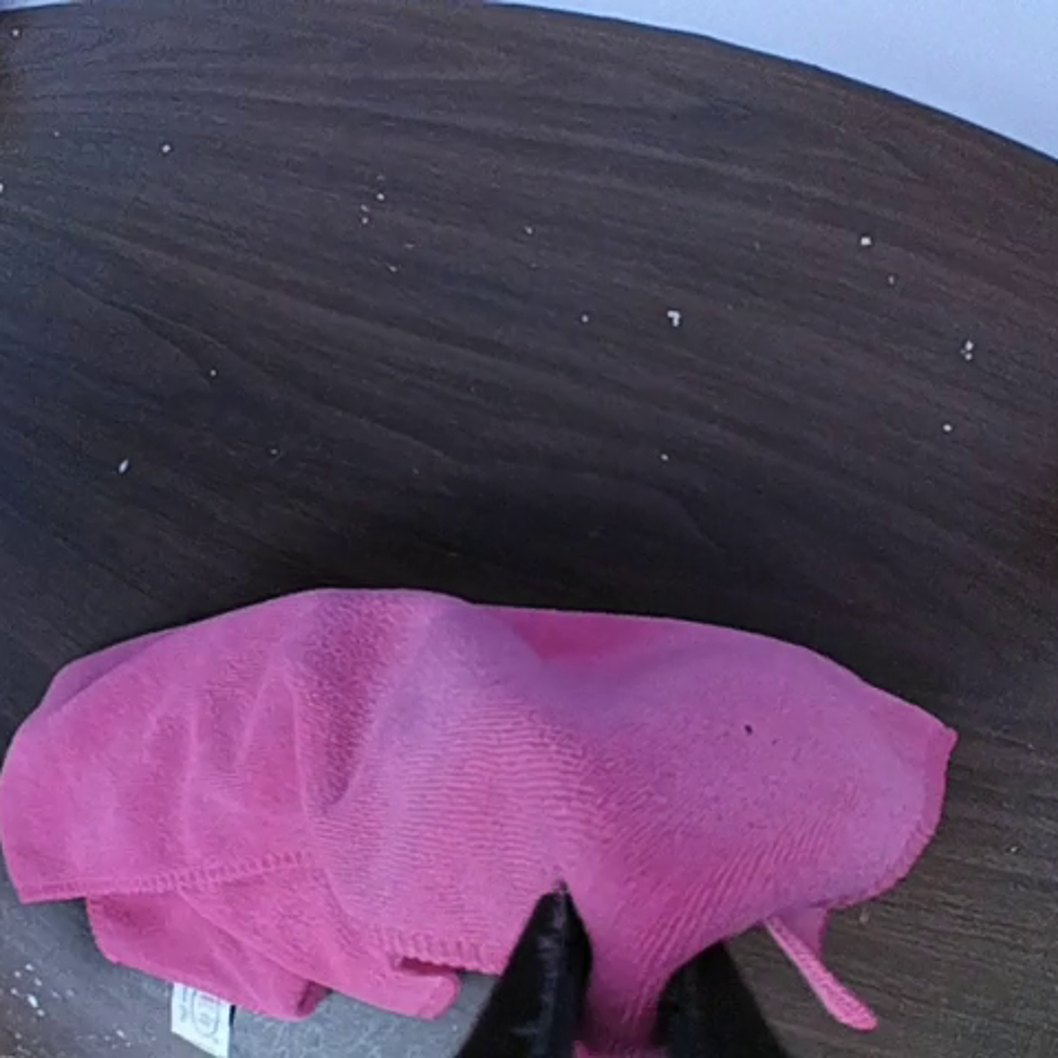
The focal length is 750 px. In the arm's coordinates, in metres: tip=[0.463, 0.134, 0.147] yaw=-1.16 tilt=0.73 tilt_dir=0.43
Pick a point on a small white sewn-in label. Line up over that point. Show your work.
Small white sewn-in label: pixel (203, 1019)
Where the gripper would land: (620, 924)
Gap right in the picture ≈ -0.152 m
Gap up in the picture ≈ -0.081 m
Picture right, in the arm's axes = (cos(yaw), sin(yaw)) = (cos(-1.16), sin(-1.16)) = (0.399, -0.917)
Picture up, in the arm's axes = (-sin(yaw), cos(yaw)) = (0.917, 0.399)
Move = gap right × picture right + gap up × picture up = -0.152 × (0.399, -0.917) + (-0.081) × (0.917, 0.399) = (-0.135, 0.107) m
New position = tip + move = (0.463, 0.134) + (-0.135, 0.107) = (0.328, 0.241) m
Length of the move = √((-0.135)² + 0.107²) = 0.172 m
Lined up before the move (within 0.02 m)? 0.172 ≥ 0.02, so no
